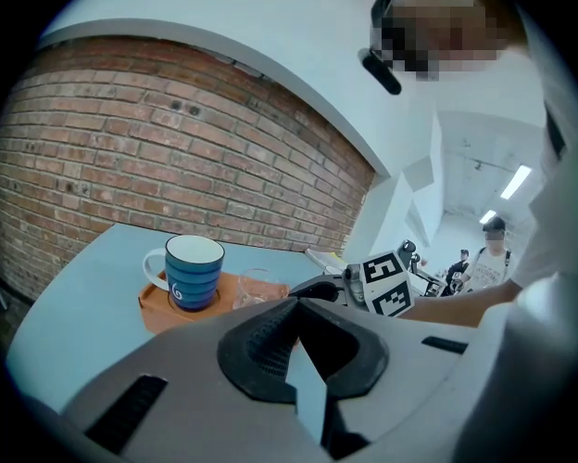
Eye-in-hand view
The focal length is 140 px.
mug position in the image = (194, 271)
